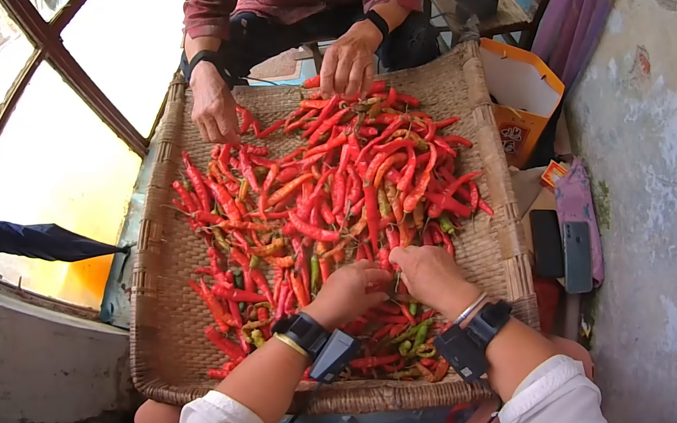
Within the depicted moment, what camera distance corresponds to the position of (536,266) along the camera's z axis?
62.5cm

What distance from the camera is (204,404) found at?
0.29 metres

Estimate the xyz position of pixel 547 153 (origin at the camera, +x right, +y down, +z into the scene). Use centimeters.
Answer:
(69.8, -17.2, 91.5)

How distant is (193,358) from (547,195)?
80.4 cm

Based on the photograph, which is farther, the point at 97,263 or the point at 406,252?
the point at 97,263

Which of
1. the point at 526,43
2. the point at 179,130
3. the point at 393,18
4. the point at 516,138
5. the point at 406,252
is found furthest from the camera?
the point at 526,43

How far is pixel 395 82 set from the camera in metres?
0.60

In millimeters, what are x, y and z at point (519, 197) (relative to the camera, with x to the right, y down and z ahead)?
(424, -22, 682)

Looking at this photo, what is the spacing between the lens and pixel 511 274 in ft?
1.33

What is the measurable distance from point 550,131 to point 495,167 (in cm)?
59.5

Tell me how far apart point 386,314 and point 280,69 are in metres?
1.00

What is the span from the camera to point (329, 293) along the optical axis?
16.79 inches

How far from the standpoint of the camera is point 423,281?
0.39 metres

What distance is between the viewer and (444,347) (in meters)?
0.33

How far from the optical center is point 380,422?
0.68 m

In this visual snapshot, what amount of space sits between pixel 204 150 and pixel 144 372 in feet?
1.40

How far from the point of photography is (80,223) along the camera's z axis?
78.5 centimetres

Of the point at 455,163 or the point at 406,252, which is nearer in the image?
the point at 406,252

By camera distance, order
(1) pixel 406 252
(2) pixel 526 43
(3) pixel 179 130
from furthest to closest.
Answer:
(2) pixel 526 43 → (3) pixel 179 130 → (1) pixel 406 252

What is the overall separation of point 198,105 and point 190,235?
22.5cm

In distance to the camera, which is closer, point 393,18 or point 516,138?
point 393,18

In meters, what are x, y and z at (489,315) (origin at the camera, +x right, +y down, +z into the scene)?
(0.173, 0.123, 0.335)

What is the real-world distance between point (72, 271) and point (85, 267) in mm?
54
